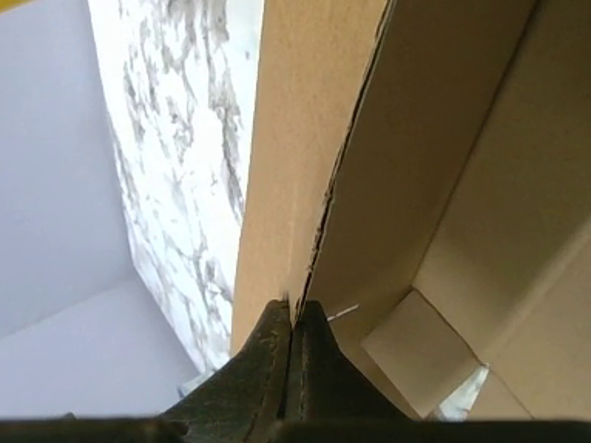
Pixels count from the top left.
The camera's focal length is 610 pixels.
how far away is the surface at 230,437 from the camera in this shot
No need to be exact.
Approximately 3 in
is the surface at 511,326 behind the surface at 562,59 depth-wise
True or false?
True
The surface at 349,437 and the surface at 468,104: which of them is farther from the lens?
The surface at 468,104
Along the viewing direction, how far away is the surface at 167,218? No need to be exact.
Approximately 24 in
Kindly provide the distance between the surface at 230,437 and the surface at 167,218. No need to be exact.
Approximately 22 in
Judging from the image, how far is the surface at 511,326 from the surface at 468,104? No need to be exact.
Approximately 4 in
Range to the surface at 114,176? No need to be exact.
Approximately 30 in
